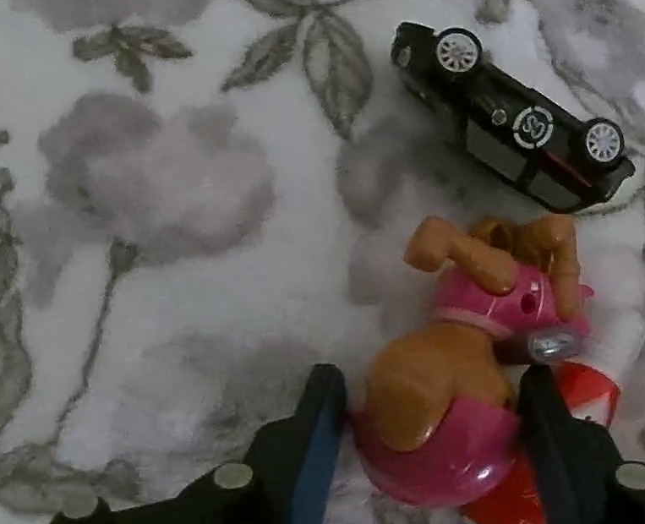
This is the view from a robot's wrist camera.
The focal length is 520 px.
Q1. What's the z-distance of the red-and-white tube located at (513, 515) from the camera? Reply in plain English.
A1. From the viewpoint of this photo, the red-and-white tube located at (513, 515) is 4.3 in away.

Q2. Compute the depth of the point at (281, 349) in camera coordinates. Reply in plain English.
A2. Measured from the camera, the point at (281, 349) is 5.1 in away.

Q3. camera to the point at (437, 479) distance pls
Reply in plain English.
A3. Measured from the camera, the point at (437, 479) is 3.9 in away.

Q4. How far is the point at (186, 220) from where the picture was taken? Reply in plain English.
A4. The camera is separated from the point at (186, 220) by 5.2 in.

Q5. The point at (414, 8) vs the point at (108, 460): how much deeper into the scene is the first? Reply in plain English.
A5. The depth of the point at (414, 8) minus the depth of the point at (108, 460) comes out to 1.2 in.

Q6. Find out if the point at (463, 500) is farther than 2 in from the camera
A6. Yes.

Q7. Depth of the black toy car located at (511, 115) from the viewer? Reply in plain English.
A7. The distance between the camera and the black toy car located at (511, 115) comes out to 4.7 in.

